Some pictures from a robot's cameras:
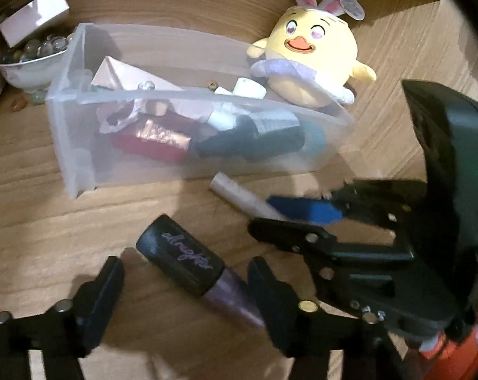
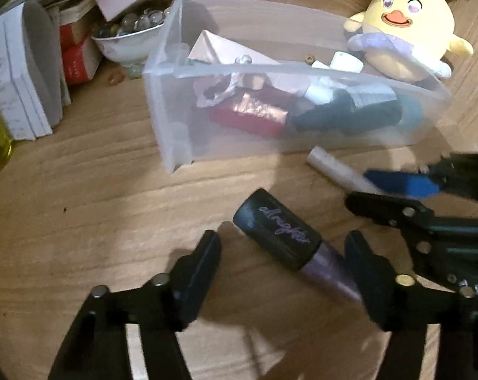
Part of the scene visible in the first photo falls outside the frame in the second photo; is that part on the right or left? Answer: Right.
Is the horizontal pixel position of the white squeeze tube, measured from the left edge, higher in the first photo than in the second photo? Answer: No.
